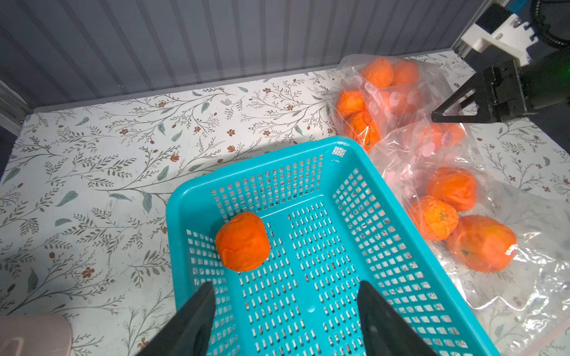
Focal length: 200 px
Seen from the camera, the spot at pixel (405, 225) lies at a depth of 23.7 cm.
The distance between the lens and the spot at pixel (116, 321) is 26.1 cm.
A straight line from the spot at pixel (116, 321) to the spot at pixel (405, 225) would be 38.4 cm long.
